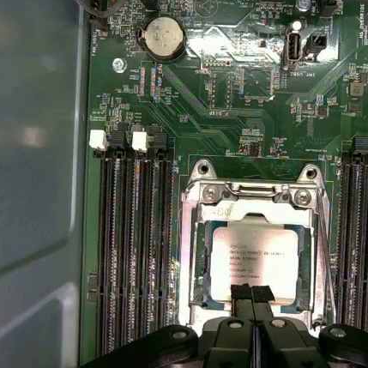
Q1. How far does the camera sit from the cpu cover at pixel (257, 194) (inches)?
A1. 6.8 inches.

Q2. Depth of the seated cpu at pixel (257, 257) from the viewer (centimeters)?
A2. 16.9 centimeters.

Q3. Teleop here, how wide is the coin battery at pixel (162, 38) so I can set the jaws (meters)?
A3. 0.021 meters.

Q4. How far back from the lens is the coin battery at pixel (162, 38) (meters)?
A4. 0.171 meters.

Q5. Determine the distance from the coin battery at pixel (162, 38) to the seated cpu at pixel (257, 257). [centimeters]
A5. 11.9 centimeters.

